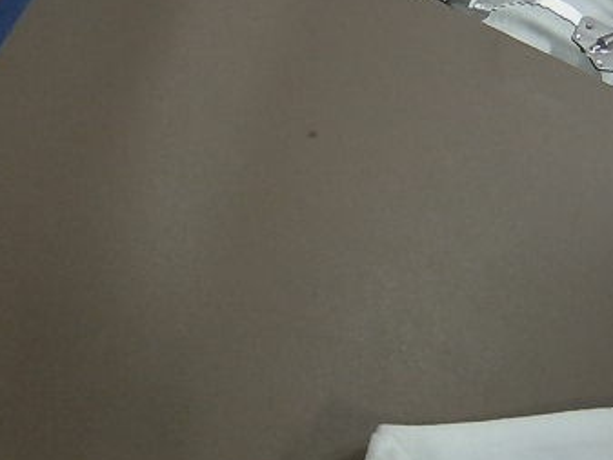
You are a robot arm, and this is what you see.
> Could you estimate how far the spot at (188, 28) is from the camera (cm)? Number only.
33.3
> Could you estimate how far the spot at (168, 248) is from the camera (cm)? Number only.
27.8
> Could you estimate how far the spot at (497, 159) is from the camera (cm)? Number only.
36.4
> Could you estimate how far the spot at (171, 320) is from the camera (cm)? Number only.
26.5
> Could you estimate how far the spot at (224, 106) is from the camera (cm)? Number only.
31.9
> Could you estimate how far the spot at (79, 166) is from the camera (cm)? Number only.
28.2
